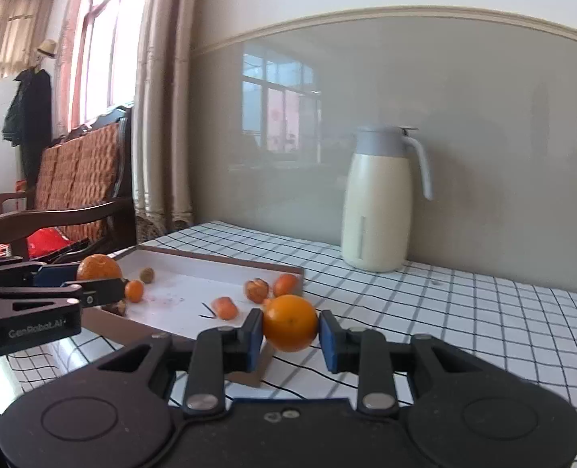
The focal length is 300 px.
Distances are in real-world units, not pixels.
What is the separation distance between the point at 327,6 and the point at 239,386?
2.642 feet

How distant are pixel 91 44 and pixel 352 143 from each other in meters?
2.151

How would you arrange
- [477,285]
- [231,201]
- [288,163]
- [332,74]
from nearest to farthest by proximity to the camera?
[477,285], [332,74], [288,163], [231,201]

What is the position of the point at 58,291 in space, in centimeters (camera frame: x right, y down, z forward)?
(-13.6, 3.2, 13.6)

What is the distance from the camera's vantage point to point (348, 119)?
634 mm

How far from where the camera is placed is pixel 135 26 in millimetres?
1139

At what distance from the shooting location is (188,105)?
0.875m

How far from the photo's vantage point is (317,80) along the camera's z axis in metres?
0.649

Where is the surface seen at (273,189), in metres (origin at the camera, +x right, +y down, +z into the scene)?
(-0.040, -0.116, 0.783)

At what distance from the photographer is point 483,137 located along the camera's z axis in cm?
48.5

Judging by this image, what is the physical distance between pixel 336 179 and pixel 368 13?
1.377ft

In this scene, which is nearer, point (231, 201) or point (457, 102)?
point (457, 102)

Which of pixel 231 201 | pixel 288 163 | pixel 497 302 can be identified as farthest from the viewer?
pixel 231 201

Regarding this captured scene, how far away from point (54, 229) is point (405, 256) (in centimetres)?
142.2

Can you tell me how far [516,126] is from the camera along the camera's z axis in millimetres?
439

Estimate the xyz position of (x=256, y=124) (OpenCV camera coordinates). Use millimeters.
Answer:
(-85, -295, 767)

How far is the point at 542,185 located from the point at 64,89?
2520 millimetres

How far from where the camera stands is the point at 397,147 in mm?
500

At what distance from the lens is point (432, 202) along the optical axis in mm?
574

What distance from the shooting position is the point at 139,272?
0.514 m

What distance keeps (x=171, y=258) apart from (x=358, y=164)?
0.384m

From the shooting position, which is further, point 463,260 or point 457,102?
point 463,260

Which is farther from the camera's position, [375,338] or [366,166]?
[366,166]
